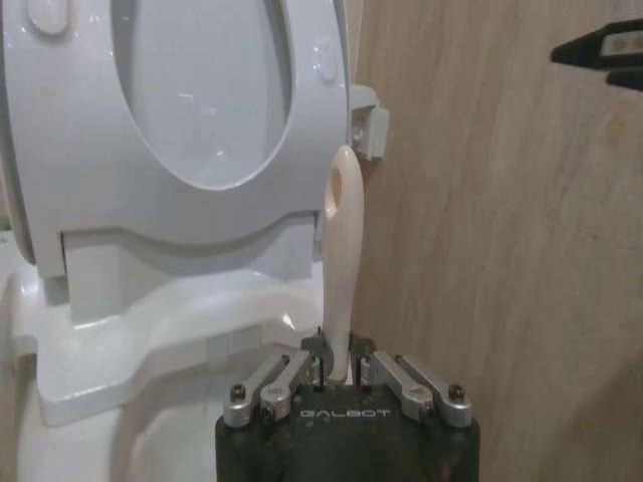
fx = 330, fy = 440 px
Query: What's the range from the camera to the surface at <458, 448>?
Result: 0.114 m.
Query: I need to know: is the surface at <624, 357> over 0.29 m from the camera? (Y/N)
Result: Y.
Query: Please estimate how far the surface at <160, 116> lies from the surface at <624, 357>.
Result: 0.701 m.
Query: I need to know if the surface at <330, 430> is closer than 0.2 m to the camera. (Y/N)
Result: Y.
